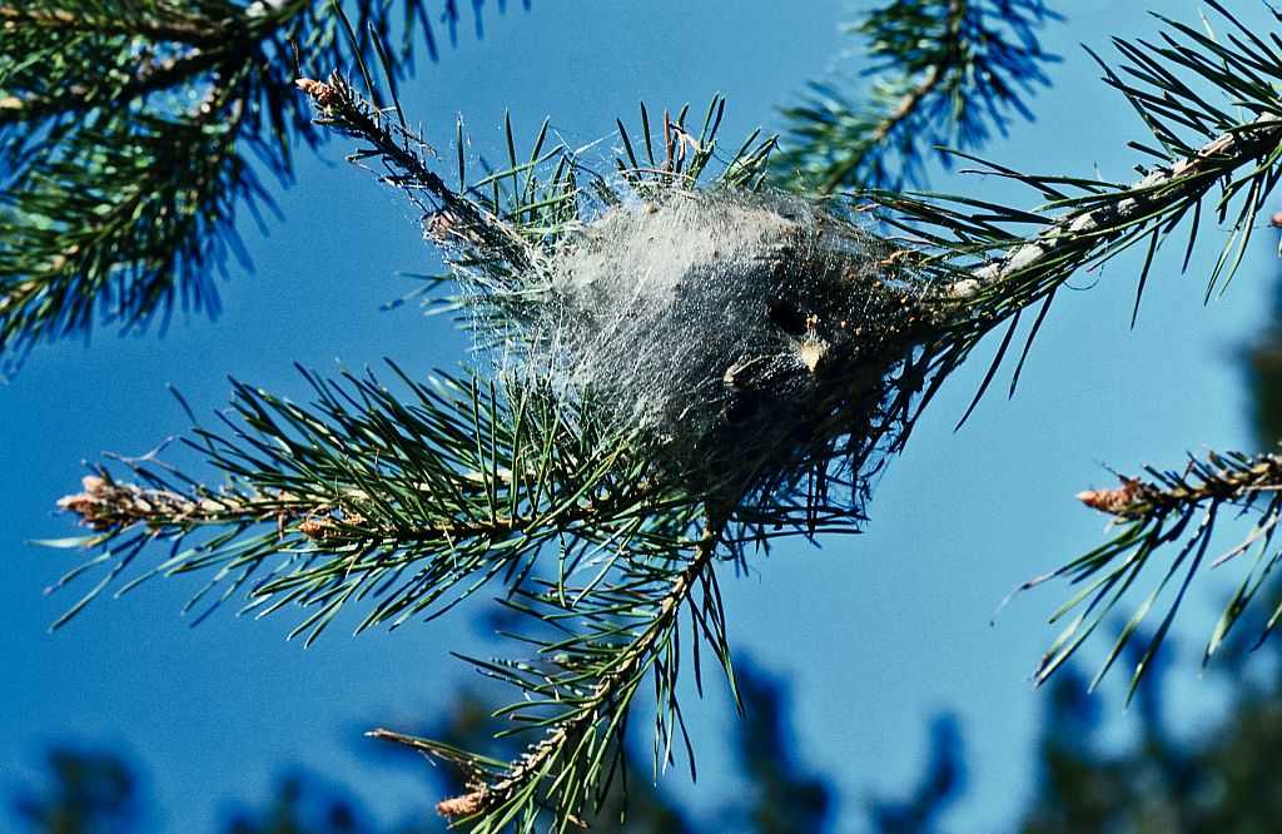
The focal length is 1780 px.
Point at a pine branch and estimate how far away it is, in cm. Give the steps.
Pixel: (584, 711)
Endpoints: (476, 829), (723, 524)
Span in pixels = sqrt((723 - 476)^2 + (829 - 524)^2) = 392 px
Real span: about 15.5 cm
Depth = focal length * real span / span in pixels = 1780 * 15.5 / 392 = 70.4 cm
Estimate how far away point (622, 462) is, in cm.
69.7
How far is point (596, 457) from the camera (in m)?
0.693
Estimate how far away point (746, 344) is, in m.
0.684
